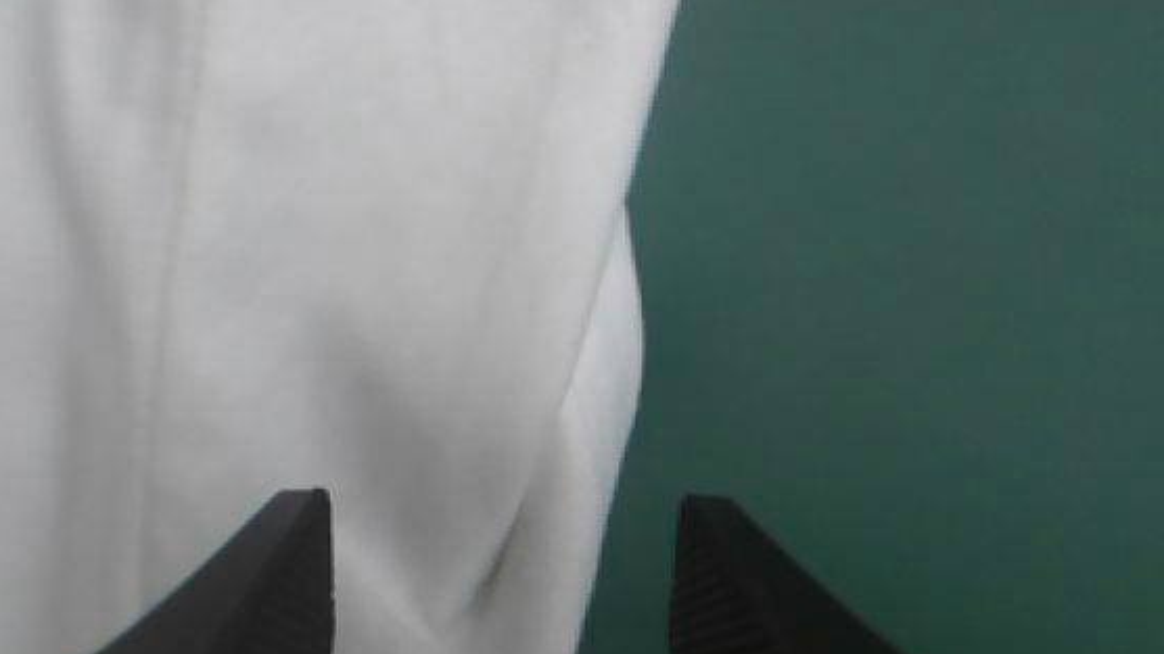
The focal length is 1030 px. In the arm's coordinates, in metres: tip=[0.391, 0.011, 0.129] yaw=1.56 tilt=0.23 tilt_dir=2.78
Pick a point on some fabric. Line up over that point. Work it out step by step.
Fabric: pixel (233, 145)
Going straight down, the gripper lands at: (478, 458)
Error right in the picture ≈ -0.038 m
Error up in the picture ≈ 0.050 m
Picture right, in the arm's axes = (cos(yaw), sin(yaw)) = (cos(1.56), sin(1.56)) = (0.011, 1.000)
Picture up, in the arm's axes = (-sin(yaw), cos(yaw)) = (-1.000, 0.011)
Move = error right × picture right + error up × picture up = -0.038 × (0.011, 1.000) + 0.050 × (-1.000, 0.011) = (-0.050, -0.037) m
Goal = tip + move = (0.391, 0.011) + (-0.050, -0.037) = (0.341, -0.026) m
Distance to move = √((-0.050)² + (-0.037)²) = 0.062 m
Lined up before moving (within 0.02 m)? 0.062 ≥ 0.02, so no
